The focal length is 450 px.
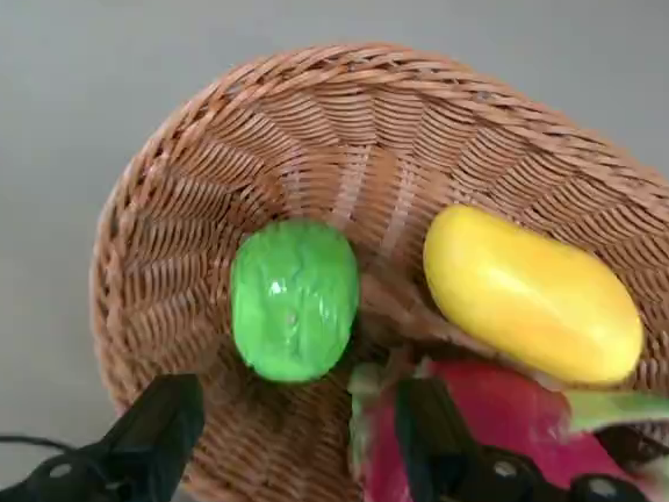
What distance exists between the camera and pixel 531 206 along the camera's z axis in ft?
0.784

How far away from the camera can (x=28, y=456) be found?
29.3 cm

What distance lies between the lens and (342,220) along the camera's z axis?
25.9cm

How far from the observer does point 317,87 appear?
7.85 inches

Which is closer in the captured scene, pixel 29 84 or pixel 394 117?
pixel 394 117

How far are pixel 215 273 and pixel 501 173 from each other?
0.169 m

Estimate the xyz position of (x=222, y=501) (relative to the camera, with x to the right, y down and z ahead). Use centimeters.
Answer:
(-5.6, 12.5, 22.4)

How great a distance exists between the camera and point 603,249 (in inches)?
9.30

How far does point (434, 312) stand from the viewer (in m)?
0.258

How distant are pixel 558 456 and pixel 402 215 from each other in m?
0.137

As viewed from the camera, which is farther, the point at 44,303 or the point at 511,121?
the point at 44,303

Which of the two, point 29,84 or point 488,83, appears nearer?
point 488,83

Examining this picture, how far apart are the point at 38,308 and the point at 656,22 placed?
406 millimetres

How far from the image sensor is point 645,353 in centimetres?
25.8

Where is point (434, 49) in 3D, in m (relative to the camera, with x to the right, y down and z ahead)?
(0.058, -0.116, 0.256)

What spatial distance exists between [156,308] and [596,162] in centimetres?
22.5

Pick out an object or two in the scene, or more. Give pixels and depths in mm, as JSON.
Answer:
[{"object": "green apple", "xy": [295, 299], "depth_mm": 193}, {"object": "wicker basket", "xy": [144, 229], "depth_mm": 215}, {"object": "yellow-orange fruit", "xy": [532, 294], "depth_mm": 206}]

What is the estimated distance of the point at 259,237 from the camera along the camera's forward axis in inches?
8.18
